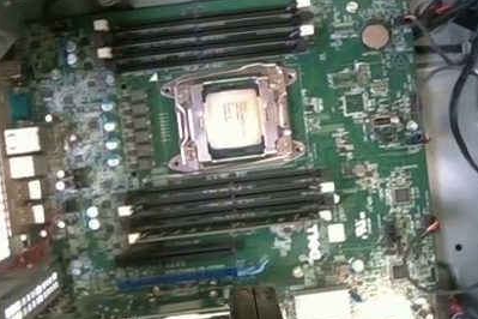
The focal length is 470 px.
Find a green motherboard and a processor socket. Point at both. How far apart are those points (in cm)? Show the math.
Green motherboard: pixel (237, 138), depth ≈ 34.9 cm
Processor socket: pixel (233, 114), depth ≈ 34.8 cm
Difference across the image ≈ 1.8 cm
Depth difference = 34.9 - 34.8 = 0.1 cm
Straight-line distance = √(difference across the image² + depth difference²) = √(1.8² + 0.1²) = 1.8 cm
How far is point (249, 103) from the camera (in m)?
0.35
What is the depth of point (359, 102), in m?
0.35
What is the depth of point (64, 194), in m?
0.36
